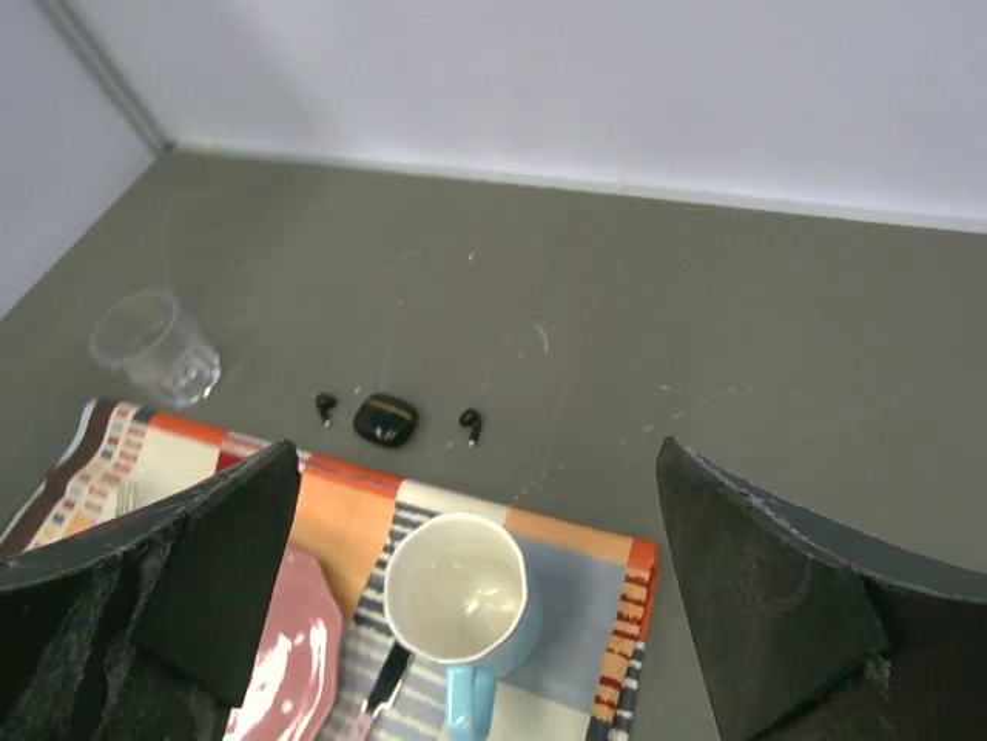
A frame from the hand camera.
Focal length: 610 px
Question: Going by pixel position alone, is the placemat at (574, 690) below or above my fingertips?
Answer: The placemat at (574, 690) appears below the fingertips in the camera image.

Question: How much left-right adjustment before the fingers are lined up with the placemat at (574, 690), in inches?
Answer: 2.2 inches right, approximately.

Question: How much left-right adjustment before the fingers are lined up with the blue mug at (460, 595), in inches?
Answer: 0.7 inches left, approximately.

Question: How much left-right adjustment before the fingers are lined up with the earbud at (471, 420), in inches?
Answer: 0.6 inches left, approximately.

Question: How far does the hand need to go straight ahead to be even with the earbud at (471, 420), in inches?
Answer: It's 8.7 inches.

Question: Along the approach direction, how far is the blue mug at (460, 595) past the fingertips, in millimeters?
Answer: That'd be 68 millimeters.

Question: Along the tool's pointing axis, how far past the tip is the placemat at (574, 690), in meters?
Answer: The placemat at (574, 690) is 0.012 meters ahead.

